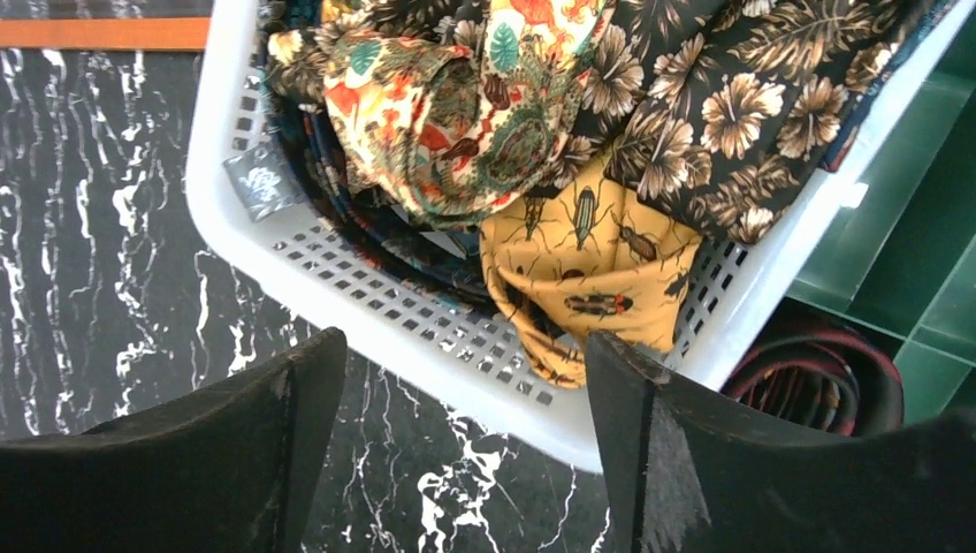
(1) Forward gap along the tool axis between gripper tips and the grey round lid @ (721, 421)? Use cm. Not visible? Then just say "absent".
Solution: absent
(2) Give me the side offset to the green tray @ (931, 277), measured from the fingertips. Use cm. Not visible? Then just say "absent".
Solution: Right: 18.2 cm.
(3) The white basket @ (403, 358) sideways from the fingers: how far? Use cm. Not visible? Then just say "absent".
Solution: Left: 3.0 cm.
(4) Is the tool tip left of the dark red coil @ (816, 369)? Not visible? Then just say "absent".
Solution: Yes.
